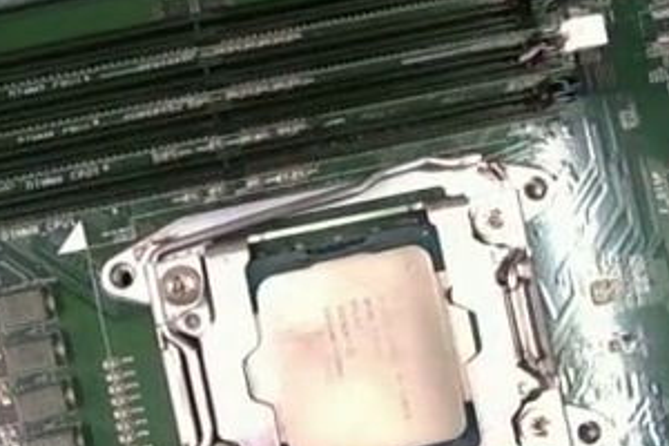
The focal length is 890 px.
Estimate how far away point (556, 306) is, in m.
0.20
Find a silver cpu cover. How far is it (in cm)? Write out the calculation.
Position in the image: (342, 362)
Edge pixels: (173, 399), (542, 312)
Apparent size = sqrt((542 - 173)^2 + (399 - 312)^2) = 379 px
Actual size ≈ 8.2 cm
Distance from the camera = focal length * actual size / apparent size = 890 * 8.2 / 379 = 19.3 cm
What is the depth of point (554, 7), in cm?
19.0
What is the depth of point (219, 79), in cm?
19.3
